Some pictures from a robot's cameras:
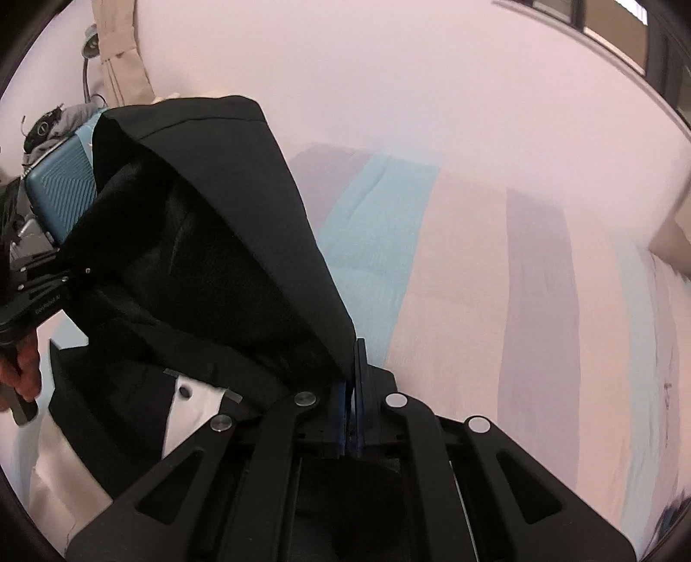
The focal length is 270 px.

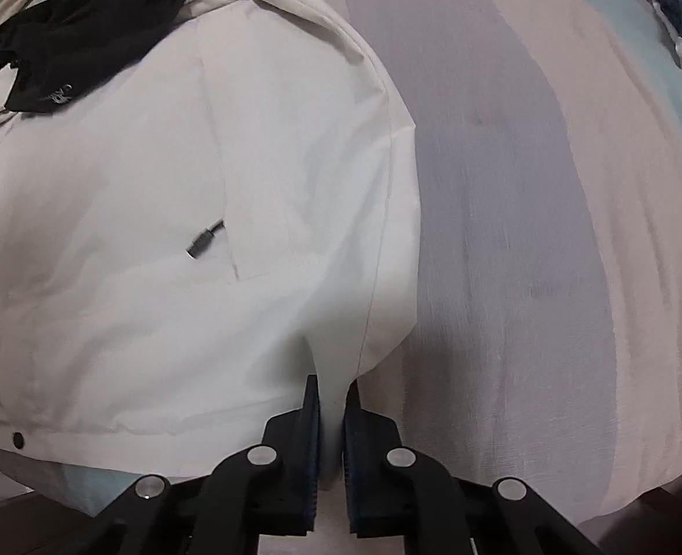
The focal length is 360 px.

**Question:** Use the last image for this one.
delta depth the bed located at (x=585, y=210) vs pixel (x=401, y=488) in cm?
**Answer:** 14.2 centimetres

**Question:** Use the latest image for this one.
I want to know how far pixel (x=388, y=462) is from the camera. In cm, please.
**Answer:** 7.6 centimetres

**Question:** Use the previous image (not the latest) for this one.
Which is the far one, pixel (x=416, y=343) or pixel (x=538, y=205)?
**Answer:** Pixel (x=538, y=205)

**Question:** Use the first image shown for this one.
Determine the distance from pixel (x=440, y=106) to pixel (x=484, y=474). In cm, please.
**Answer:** 56.3 centimetres

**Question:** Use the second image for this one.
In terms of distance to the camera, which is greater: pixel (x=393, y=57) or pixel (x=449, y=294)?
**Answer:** Pixel (x=393, y=57)

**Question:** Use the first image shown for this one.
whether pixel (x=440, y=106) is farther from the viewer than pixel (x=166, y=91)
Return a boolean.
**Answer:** False

